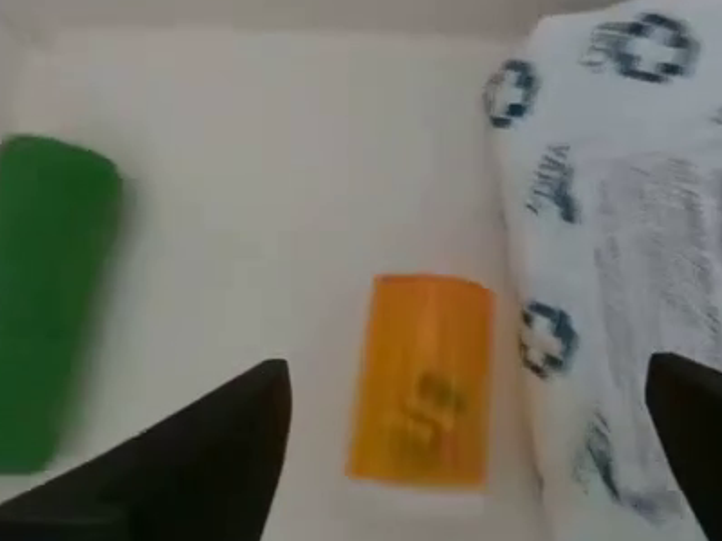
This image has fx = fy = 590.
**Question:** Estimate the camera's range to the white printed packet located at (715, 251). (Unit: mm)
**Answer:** Depth: 153 millimetres.

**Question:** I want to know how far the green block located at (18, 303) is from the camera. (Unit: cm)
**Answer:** Its depth is about 20.6 centimetres.

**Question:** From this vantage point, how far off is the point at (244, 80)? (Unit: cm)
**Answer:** It's 23.0 centimetres away.

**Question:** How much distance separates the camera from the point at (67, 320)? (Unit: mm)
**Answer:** Roughly 212 millimetres.

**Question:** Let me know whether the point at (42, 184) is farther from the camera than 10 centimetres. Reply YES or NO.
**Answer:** YES

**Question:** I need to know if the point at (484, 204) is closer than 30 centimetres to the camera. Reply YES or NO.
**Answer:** YES

